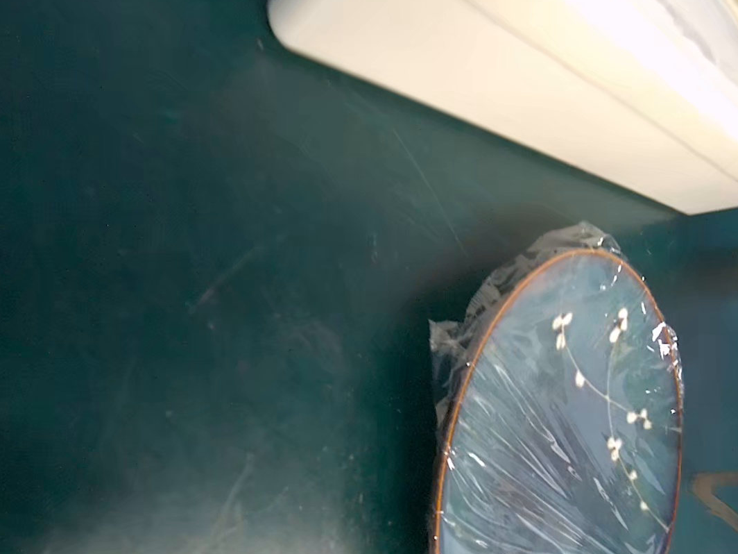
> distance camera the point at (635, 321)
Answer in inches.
8.9
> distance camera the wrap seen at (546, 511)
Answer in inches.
7.7
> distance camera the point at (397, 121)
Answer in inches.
7.3
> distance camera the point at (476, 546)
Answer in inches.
6.7
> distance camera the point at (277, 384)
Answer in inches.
6.0
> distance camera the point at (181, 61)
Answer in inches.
5.8
